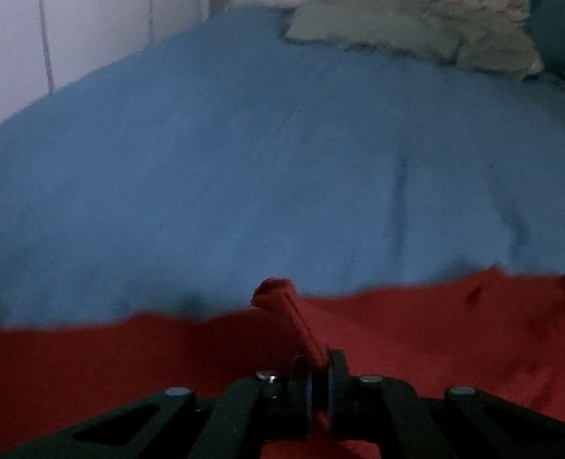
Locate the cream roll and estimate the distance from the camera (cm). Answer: Not in frame
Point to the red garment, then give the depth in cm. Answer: (495, 343), 25 cm
